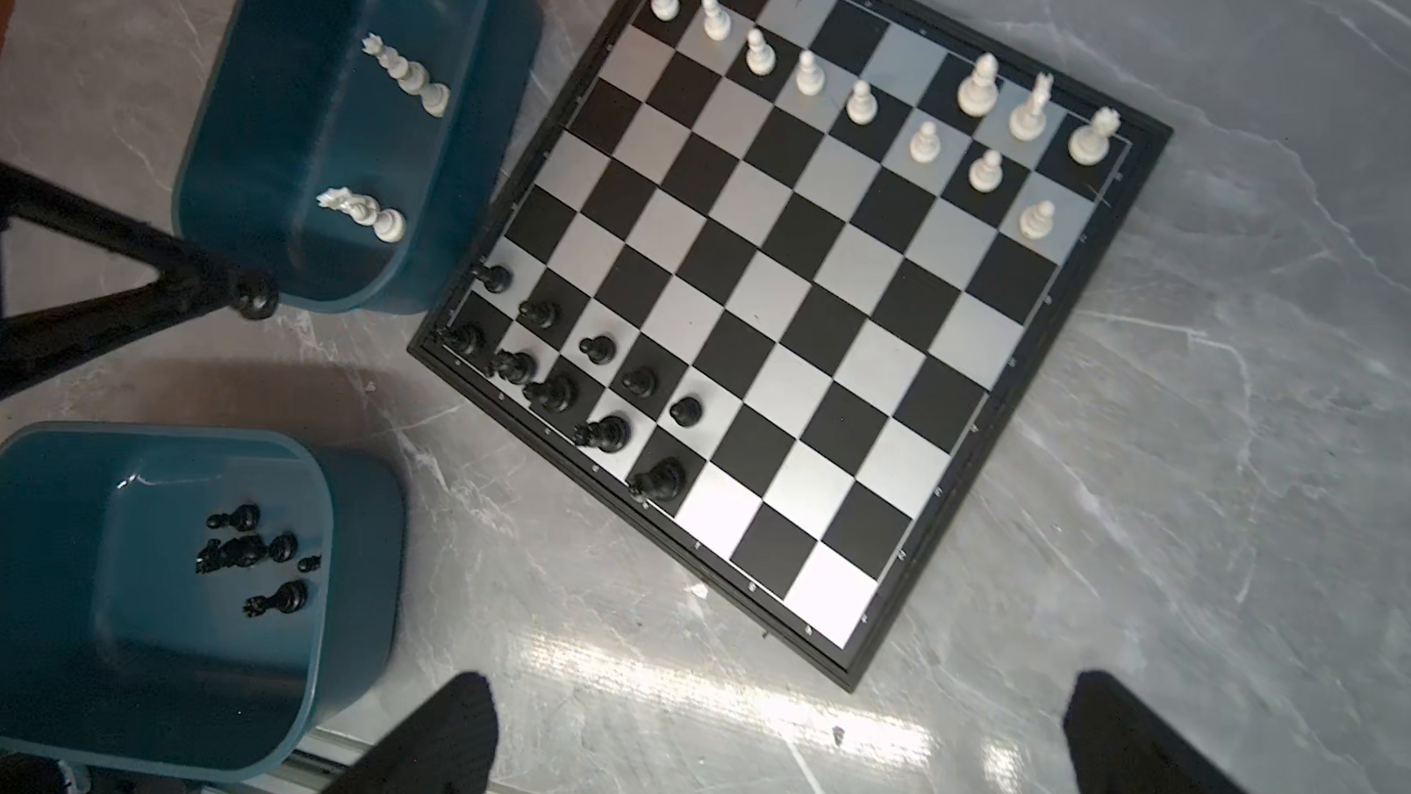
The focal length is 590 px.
**Question:** the depth at the white pawn at pixel (1088, 145)? Answer in a sentence.
**Answer:** Its depth is about 30 centimetres.

**Question:** the board how wide
Tell me briefly.
**Answer:** 31 centimetres

**Question:** Give an estimate of the distance between the board at pixel (836, 295) and the glossy black chessman at pixel (286, 602). Tell me briefly.
**Answer:** Looks like 38 centimetres.

**Question:** Let me know the depth of the glossy black chessman at pixel (286, 602). Tell me briefly.
**Answer:** Estimated at 36 centimetres.

